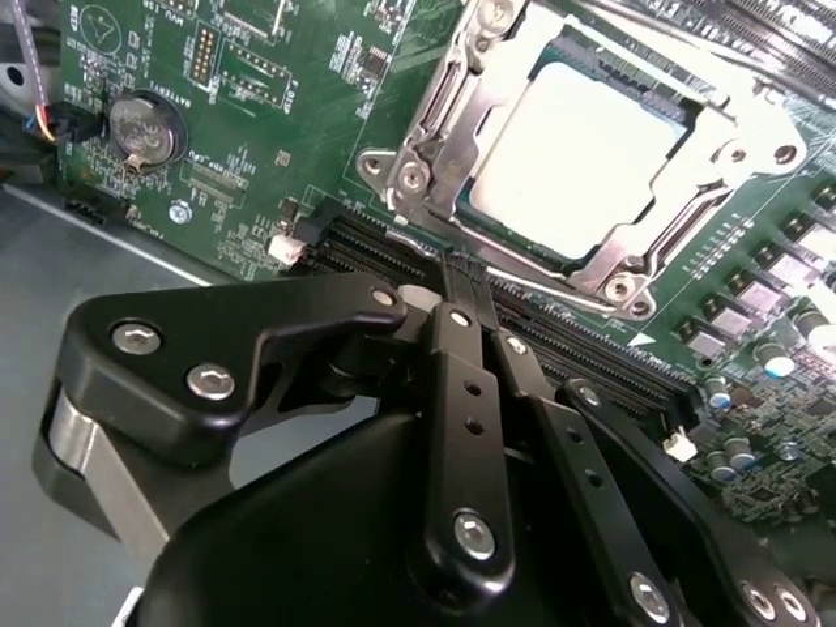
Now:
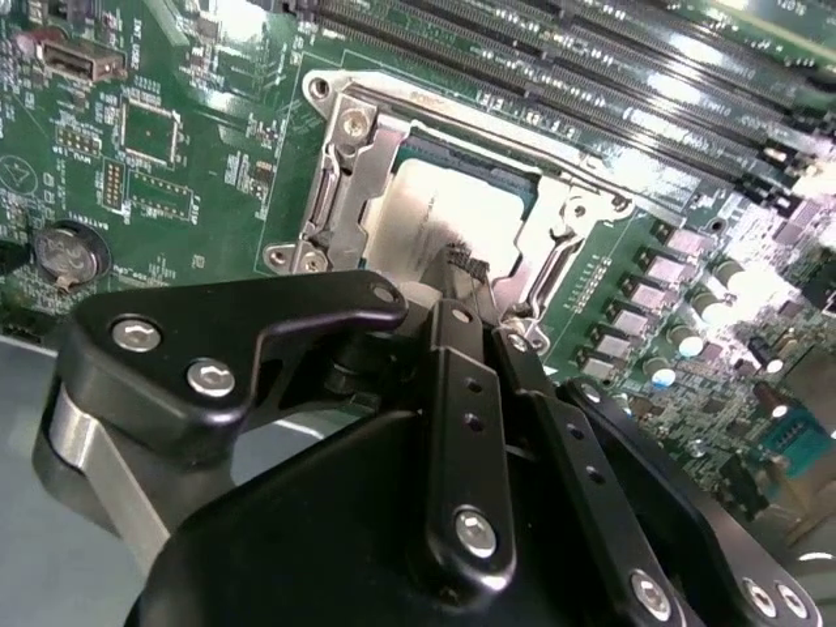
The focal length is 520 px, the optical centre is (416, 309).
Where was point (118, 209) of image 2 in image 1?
[204, 85]
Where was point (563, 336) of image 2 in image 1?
[672, 303]
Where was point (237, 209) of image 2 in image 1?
[337, 102]
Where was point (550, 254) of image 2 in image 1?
[687, 204]
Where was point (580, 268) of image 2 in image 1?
[714, 227]
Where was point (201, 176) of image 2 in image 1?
[304, 57]
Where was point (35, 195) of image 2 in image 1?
[117, 56]
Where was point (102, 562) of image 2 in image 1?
hidden
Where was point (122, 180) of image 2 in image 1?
[214, 51]
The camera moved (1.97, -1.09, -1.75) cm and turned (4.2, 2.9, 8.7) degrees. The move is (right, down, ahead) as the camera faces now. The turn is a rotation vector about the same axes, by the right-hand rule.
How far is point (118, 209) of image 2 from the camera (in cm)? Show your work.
Match in image 1: (204, 85)
Lens distortion: small
With the camera's turn undone = (204, 85) rotated by (-4.2, -2.9, -8.7) degrees = (150, 160)
Parallax in y = 160 − 209 = -49 px
Pixels from centre = 160 − 309 = -149 px
Depth = (focal length × move down − pixels from centre × move ahead) ÷ parallax = (520 × (-1.09) − (-149) × (-1.75)) ÷ (-49) = (-566.8 − 260.75) ÷ (-49) = -827.55 ÷ (-49) = 16.9 cm
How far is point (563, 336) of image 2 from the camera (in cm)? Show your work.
Match in image 1: (672, 303)
Lens distortion: small
With the camera's turn undone = (672, 303) rotated by (-4.2, -2.9, -8.7) degrees = (639, 305)
Parallax in x = 639 − 563 = 76 px
Pixels from centre = 639 − 416 = 223 px
Depth = (focal length × move right − pixels from centre × move ahead) ÷ parallax = (520 × 1.97 − 223 × (-1.75)) ÷ 76 = (1024.4 − (-390.25)) ÷ 76 = 1414.65 ÷ 76 = 18.6 cm
